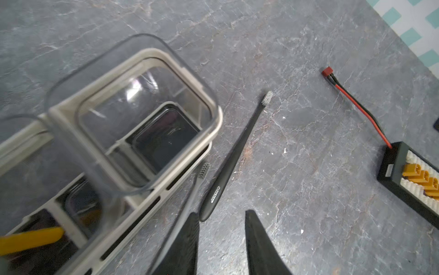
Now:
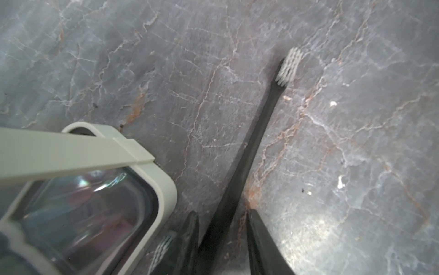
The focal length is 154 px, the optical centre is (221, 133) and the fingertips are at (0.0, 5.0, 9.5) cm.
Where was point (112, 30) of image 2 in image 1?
[184, 61]
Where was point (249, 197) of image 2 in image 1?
[245, 152]
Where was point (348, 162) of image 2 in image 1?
[288, 143]
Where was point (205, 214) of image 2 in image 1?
[224, 157]
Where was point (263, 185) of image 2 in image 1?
[252, 147]
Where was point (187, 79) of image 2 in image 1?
[220, 94]
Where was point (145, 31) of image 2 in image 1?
[201, 67]
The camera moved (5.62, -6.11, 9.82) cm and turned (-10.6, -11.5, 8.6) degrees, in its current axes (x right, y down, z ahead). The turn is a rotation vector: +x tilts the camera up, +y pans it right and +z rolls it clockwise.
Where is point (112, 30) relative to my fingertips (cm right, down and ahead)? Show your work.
Match in image 1: (184, 61)
Lens distortion: small
Corrected for the turn = (184, 61) rotated by (10.6, 11.5, -8.6) degrees = (200, 31)
Disparity in x = 200 - 112 = 88 px
Pixels from centre = 200 - 221 = -21 px
Depth = (focal length * move right - pixels from centre * move ahead) / disparity = (154 * 5.62 - (-21) * 9.82) / 88 = (865.48 - (-206.22)) / 88 = 1071.7 / 88 = 12.2 cm
Right of the camera ~ -8.7 cm
Down from the camera ~ -7.6 cm
Offset = (right, down, depth) - fingertips = (-8.7, -7.6, 12.2) - (0.0, 5.0, 9.5) = (-8.7, -12.6, 2.7) cm
Is that point where the fingertips would close? no
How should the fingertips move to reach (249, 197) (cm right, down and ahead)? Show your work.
Match in image 1: (245, 152)
Lens distortion: small
Corrected for the turn = (245, 152) rotated by (10.6, 11.5, -8.6) degrees = (279, 117)
Disparity in y = 117 - 197 = -80 px
Pixels from centre = 117 - 133 = -16 px
Depth = (focal length * move down - pixels from centre * move ahead) / disparity = (154 * (-6.11) - (-16) * 9.82) / (-80) = (-940.94 - (-157.12)) / (-80) = -783.82 / (-80) = 9.8 cm
Right of the camera ~ 1.8 cm
Down from the camera ~ 3.8 cm
Offset = (right, down, depth) - fingertips = (1.8, 3.8, 9.8) - (0.0, 5.0, 9.5) = (1.8, -1.2, 0.3) cm
Is that point where the fingertips would close? maybe
